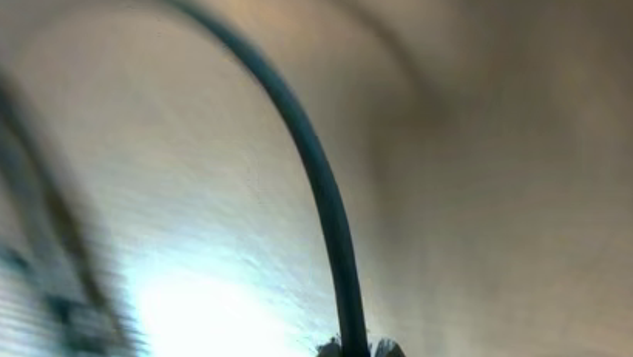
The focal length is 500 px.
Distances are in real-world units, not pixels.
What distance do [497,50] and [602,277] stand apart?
0.09 m

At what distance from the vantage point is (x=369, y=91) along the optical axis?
0.18m

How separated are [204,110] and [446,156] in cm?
8.6

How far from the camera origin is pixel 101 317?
0.580 ft

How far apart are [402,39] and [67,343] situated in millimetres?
158

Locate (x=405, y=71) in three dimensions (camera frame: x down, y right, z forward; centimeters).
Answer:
(-3.7, 3.1, 17.6)

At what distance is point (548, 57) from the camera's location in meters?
0.18

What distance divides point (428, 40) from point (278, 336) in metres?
0.12

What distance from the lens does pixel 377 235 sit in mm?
175

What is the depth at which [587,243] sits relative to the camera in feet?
0.57

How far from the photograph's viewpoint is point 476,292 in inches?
6.86

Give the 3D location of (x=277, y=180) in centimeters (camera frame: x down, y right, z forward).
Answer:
(0.1, -1.3, 17.7)

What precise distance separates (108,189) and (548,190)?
0.508 feet

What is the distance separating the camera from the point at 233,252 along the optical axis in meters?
0.18

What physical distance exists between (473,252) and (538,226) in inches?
1.00

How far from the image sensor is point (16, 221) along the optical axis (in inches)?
7.01

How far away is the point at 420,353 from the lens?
0.571ft

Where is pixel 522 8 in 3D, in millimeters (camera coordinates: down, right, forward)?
(-60, 73, 176)
